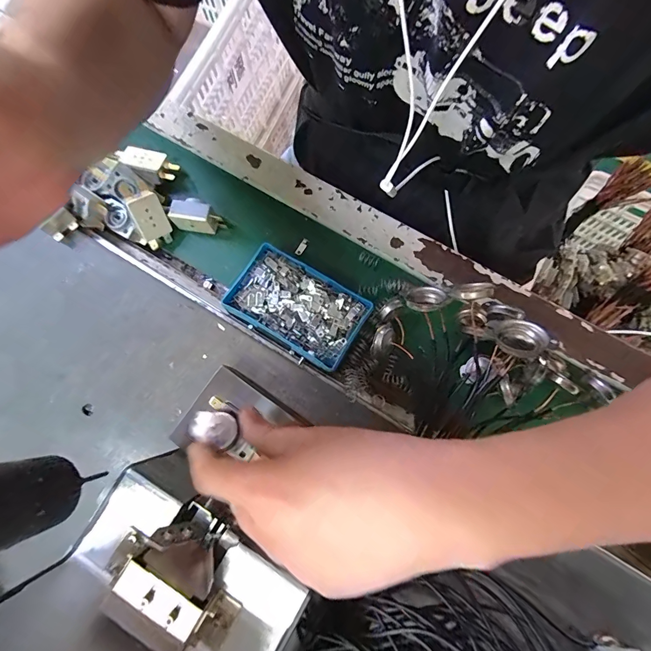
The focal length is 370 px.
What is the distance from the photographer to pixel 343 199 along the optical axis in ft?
1.20

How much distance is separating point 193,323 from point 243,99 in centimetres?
62.5

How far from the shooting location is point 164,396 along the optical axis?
301mm

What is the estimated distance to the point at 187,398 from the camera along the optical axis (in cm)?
30.1

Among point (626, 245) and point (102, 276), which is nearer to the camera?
point (102, 276)

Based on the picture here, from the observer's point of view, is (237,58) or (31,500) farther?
(237,58)

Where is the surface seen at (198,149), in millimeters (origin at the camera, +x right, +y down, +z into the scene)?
(-129, -179, 379)

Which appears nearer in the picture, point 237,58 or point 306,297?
point 306,297

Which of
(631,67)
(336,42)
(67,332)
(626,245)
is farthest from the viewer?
(626,245)

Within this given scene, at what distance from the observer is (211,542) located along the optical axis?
0.21 m

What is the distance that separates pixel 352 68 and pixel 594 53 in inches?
5.75

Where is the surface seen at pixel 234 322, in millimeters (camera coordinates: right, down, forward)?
(-78, -2, 321)

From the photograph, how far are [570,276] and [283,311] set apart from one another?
0.74m

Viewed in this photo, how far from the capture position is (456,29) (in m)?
0.20

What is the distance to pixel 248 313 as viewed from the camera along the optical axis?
1.079 ft

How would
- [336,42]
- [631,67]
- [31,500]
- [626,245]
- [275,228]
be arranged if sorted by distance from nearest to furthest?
1. [31,500]
2. [631,67]
3. [336,42]
4. [275,228]
5. [626,245]

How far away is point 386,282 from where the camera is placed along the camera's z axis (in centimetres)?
34.3

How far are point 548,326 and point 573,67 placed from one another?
0.21 m

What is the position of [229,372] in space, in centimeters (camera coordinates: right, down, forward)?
(-7.2, 3.5, 28.1)

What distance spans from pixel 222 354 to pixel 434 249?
0.21 metres

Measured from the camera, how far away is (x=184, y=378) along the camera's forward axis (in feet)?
1.00

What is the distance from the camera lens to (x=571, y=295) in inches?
32.34

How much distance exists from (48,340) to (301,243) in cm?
22.7
